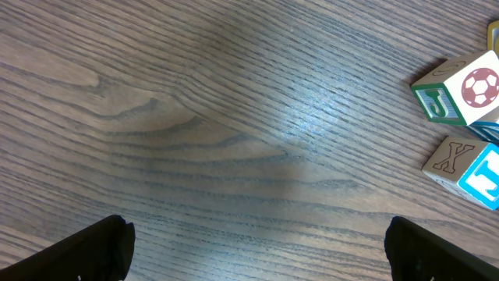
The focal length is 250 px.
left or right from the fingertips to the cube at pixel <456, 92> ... right
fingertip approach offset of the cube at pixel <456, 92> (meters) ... 0.064
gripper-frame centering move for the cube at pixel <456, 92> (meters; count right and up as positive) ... [0.113, 0.036]
